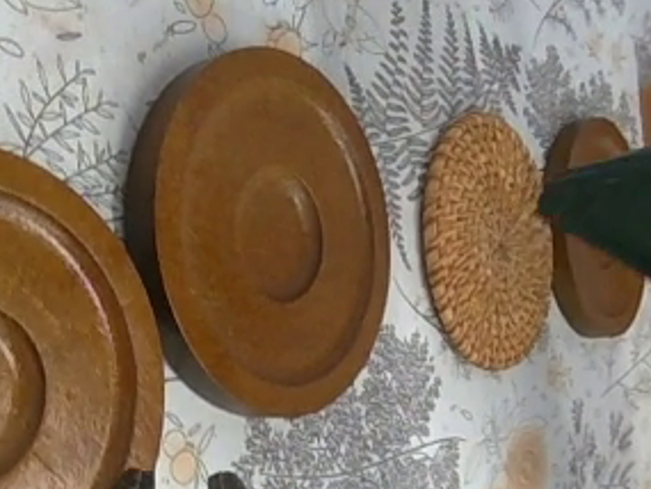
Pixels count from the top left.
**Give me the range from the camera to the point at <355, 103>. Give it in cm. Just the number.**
32.4

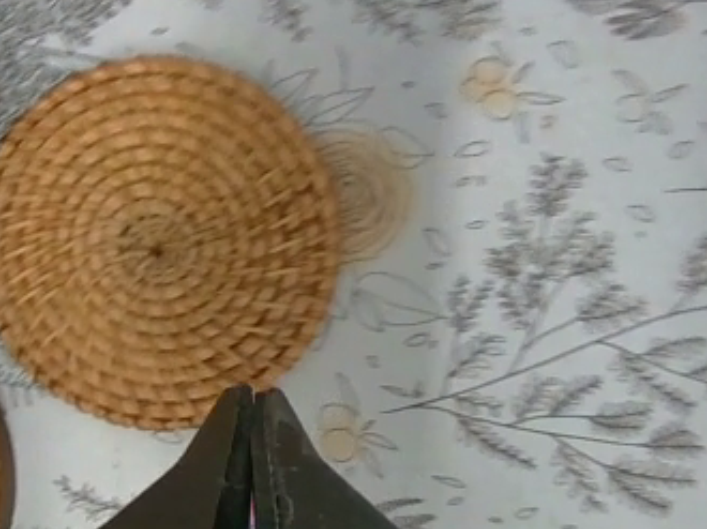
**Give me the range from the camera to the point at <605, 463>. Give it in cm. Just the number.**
24.6

